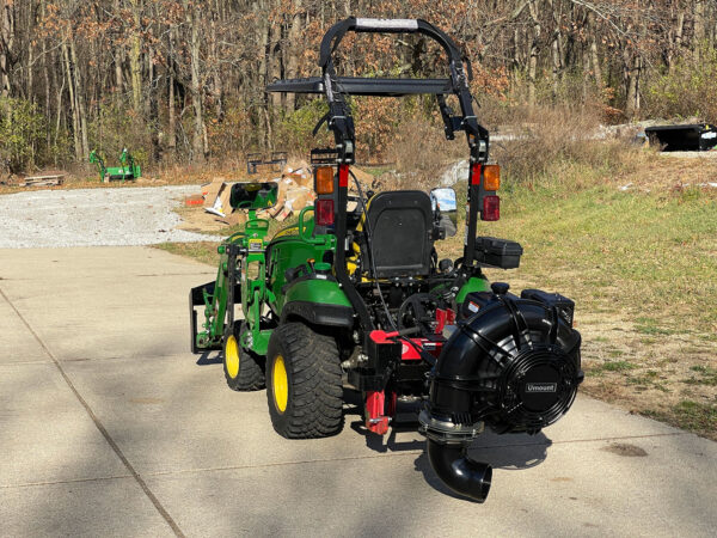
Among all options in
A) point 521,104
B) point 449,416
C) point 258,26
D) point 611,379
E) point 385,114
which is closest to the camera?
point 449,416

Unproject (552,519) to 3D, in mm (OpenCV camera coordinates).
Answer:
(896, 1156, 4266)

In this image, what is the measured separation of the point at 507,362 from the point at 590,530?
841 millimetres

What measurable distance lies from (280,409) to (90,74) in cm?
4497

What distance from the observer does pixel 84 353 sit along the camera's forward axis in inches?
306

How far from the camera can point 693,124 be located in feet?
64.4

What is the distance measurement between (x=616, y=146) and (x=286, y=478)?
15.4 metres

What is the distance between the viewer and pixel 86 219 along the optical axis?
2083 cm

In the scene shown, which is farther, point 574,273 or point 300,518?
point 574,273

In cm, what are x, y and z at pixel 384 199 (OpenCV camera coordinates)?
(15, -40, 525)

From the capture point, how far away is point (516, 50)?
134 ft

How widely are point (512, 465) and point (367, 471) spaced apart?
2.60 ft

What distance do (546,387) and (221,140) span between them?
34166mm

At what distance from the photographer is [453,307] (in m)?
5.34

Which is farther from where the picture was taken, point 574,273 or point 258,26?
point 258,26

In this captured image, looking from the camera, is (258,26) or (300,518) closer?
(300,518)

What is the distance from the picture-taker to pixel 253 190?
23.3 feet

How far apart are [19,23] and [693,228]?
38.0 m

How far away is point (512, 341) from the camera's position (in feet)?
13.6

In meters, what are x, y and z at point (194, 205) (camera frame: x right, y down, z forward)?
(-4.04, -1.57, 22.73)

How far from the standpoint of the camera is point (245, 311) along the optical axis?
20.9ft

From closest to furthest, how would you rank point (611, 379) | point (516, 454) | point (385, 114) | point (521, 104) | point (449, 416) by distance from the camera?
1. point (449, 416)
2. point (516, 454)
3. point (611, 379)
4. point (521, 104)
5. point (385, 114)

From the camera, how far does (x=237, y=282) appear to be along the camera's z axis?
22.6 feet
